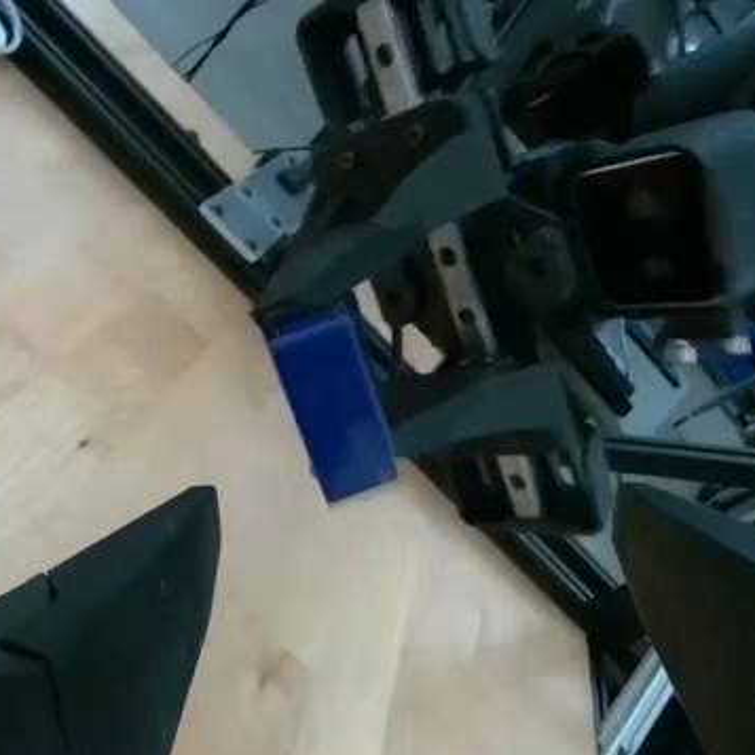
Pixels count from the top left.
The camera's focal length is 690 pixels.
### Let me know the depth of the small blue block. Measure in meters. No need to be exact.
0.13 m.

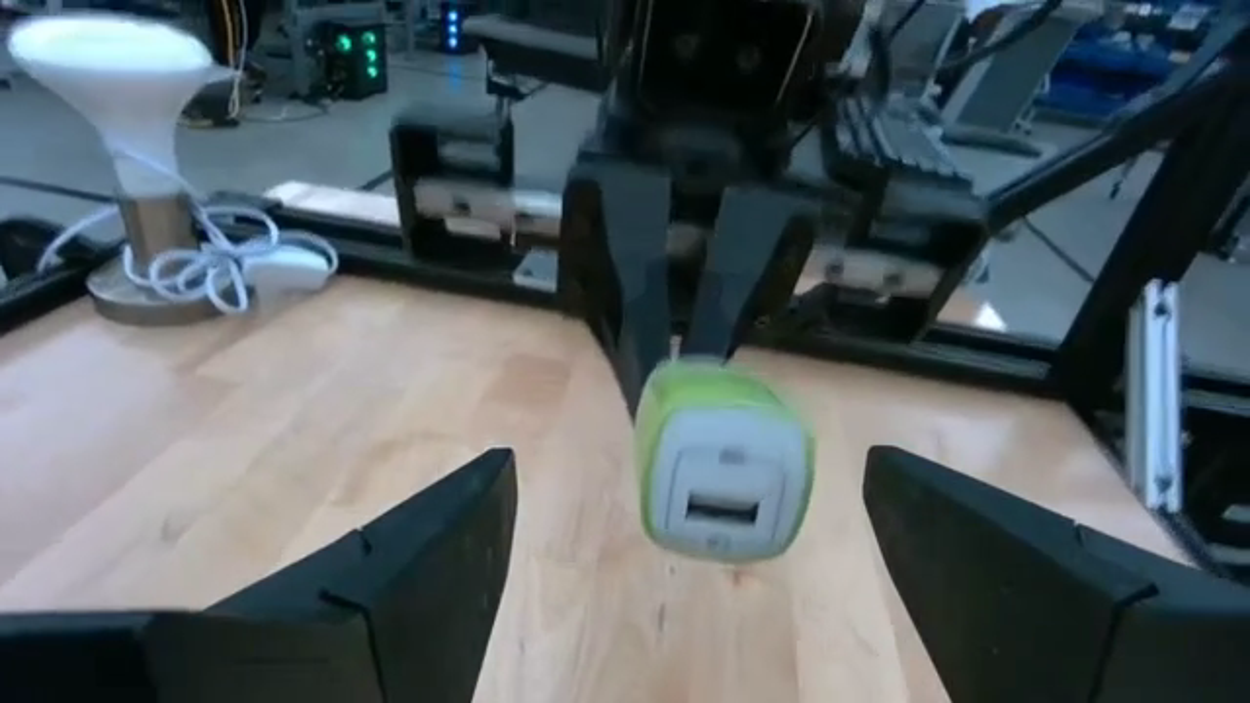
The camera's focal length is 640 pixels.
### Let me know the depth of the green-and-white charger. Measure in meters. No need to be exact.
0.11 m.

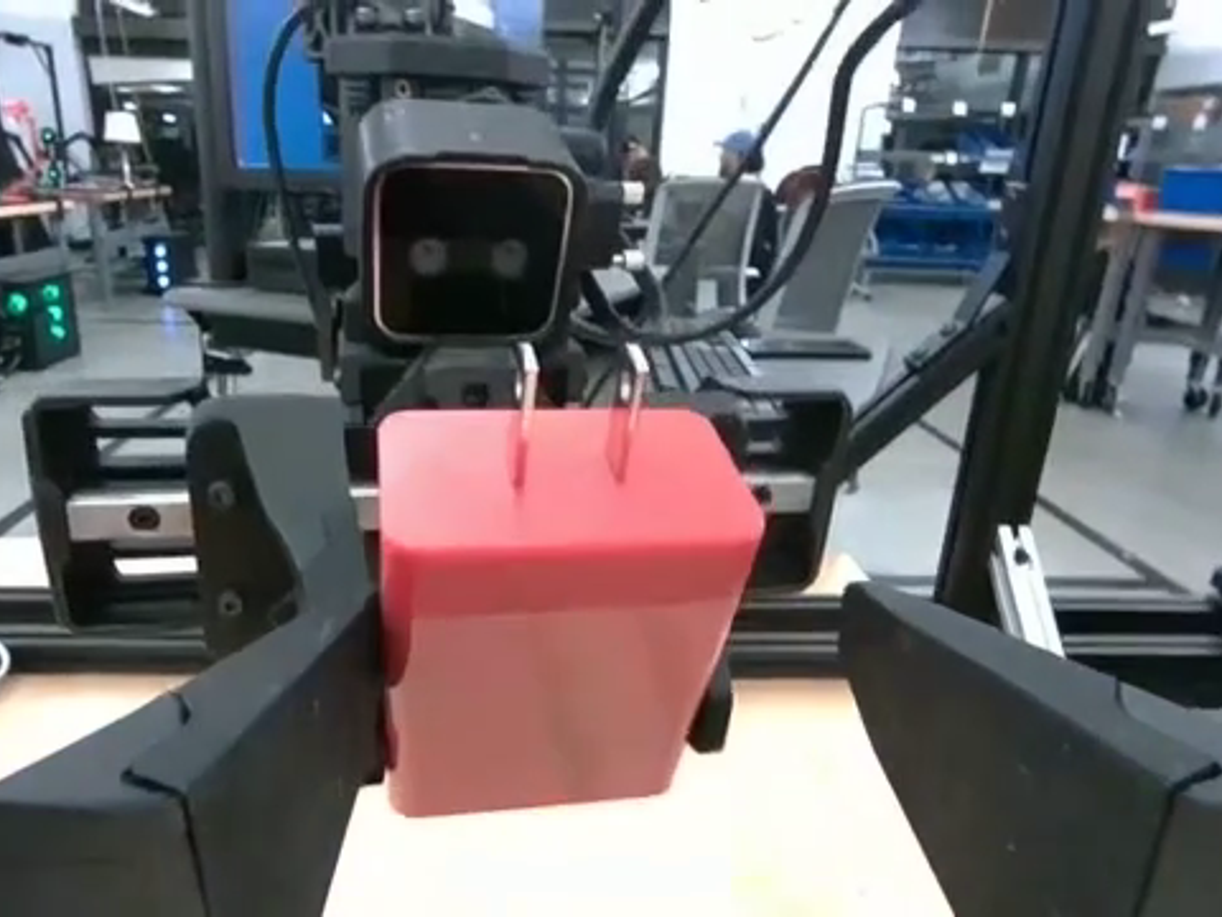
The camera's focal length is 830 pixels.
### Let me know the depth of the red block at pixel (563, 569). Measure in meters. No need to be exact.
0.10 m.

